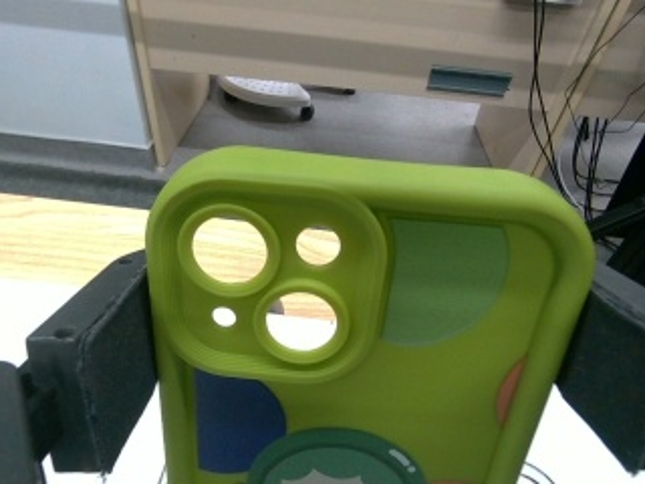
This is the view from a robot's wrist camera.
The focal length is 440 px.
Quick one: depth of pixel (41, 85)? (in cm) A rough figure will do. That's 125 cm.
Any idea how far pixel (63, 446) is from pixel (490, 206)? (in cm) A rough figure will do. I'd say 8 cm.
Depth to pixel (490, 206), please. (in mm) That's 71 mm.
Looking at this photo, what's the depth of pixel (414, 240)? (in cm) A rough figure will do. I'd estimate 8 cm.
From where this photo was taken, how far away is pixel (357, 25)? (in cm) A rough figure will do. Estimated at 111 cm.
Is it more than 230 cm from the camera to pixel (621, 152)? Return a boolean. false
